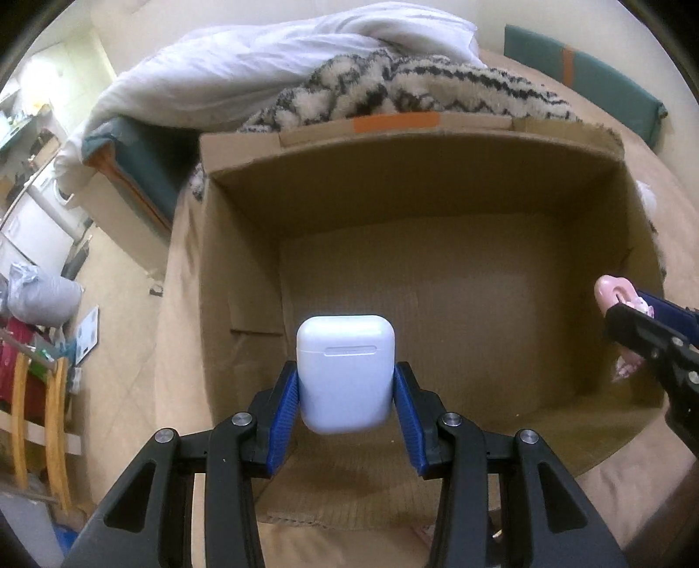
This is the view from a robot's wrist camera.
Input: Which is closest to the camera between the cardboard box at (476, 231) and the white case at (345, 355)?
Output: the white case
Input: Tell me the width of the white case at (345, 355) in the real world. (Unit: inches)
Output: Around 1.5 in across.
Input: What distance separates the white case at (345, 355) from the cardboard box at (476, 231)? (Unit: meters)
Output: It's about 0.166 m.
